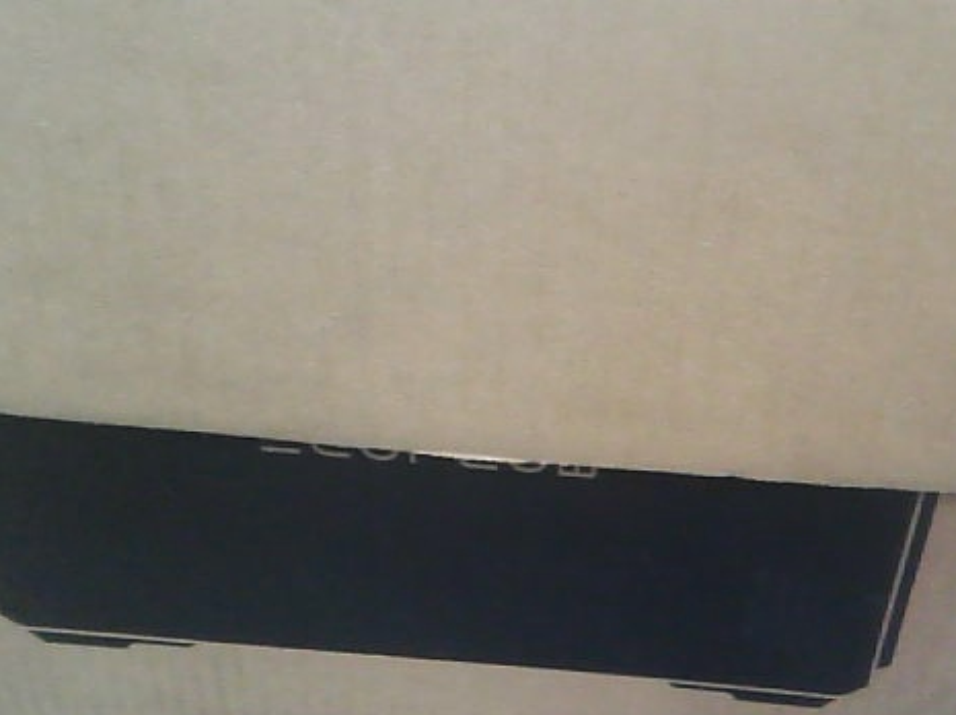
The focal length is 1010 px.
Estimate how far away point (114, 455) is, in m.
0.255
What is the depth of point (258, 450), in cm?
25.3
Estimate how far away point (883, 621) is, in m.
0.271
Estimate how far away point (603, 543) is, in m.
0.263
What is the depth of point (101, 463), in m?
0.256
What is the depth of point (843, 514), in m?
0.254
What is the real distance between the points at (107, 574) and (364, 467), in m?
0.083
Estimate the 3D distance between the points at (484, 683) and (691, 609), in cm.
6.5
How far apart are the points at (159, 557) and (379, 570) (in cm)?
5.9
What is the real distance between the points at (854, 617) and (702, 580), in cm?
4.2
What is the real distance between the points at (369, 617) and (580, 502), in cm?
7.0
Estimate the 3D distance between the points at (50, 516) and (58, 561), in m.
0.016
